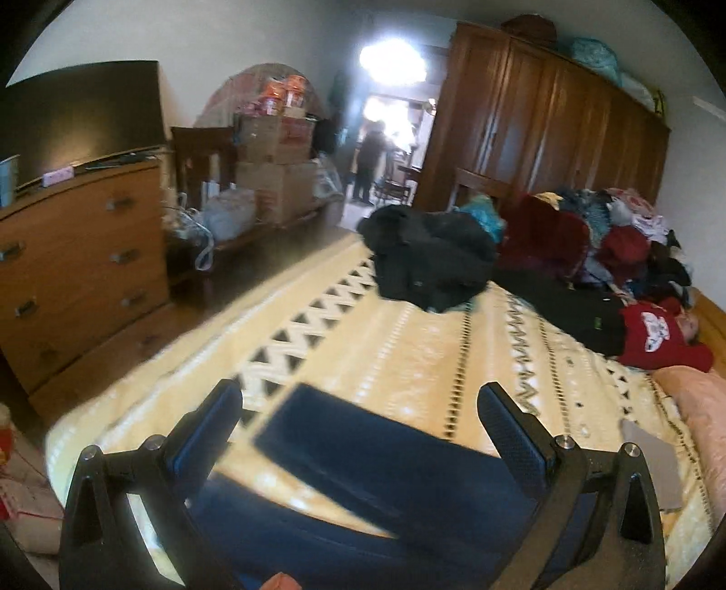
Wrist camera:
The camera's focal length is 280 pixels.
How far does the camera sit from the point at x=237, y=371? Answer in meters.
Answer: 0.445
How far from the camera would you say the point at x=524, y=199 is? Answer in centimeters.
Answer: 134.4
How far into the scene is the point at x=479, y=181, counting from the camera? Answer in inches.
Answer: 66.2
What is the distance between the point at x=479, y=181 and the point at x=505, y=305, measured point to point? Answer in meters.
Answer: 1.132
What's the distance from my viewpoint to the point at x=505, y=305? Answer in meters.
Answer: 0.983
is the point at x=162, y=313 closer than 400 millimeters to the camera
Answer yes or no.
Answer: no
